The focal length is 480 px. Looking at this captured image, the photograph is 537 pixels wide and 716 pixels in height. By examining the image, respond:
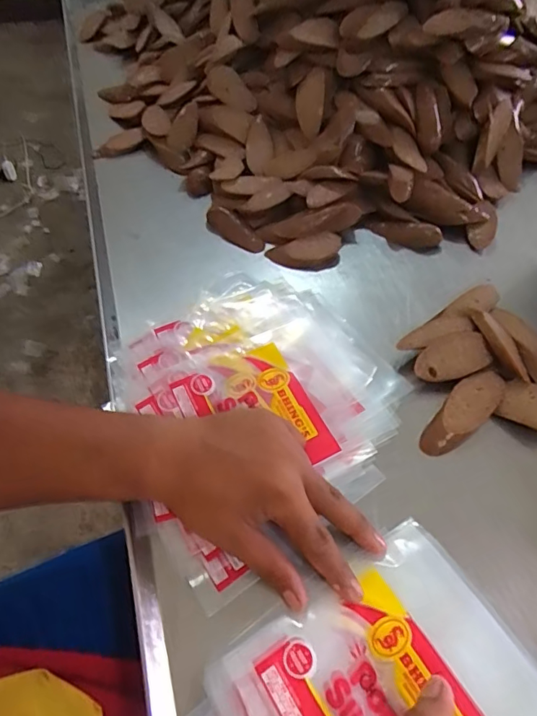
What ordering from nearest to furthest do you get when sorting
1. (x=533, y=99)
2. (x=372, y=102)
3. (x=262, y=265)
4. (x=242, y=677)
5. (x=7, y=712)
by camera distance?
(x=242, y=677) < (x=7, y=712) < (x=262, y=265) < (x=372, y=102) < (x=533, y=99)

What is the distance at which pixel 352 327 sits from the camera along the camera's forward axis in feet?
1.69

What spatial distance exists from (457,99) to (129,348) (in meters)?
0.57

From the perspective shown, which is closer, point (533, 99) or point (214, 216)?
point (214, 216)

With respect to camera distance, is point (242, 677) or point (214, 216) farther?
point (214, 216)

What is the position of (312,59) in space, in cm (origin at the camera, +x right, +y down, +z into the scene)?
(5.8, -39.6, 63.9)

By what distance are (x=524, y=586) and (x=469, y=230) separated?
0.42 m

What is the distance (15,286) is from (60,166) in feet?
1.91

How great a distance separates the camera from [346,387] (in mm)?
461

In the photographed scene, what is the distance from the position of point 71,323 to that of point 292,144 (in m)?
1.17

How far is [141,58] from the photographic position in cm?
83.2

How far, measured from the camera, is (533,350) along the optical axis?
1.591 ft

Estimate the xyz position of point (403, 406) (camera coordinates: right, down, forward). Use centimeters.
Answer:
(12.7, 4.6, 45.2)

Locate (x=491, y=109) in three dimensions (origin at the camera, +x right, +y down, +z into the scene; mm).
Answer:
(293, -326, 631)

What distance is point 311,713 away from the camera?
31.3cm

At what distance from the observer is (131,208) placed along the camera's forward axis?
0.64 metres

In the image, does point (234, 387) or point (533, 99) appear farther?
point (533, 99)

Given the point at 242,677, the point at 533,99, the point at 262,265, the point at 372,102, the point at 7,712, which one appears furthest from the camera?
the point at 533,99

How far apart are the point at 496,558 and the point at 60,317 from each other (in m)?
1.51

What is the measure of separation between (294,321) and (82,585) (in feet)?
1.08

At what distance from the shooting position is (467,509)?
405 mm

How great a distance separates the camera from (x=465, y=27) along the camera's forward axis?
23.36 inches

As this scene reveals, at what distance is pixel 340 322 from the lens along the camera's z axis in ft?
1.69
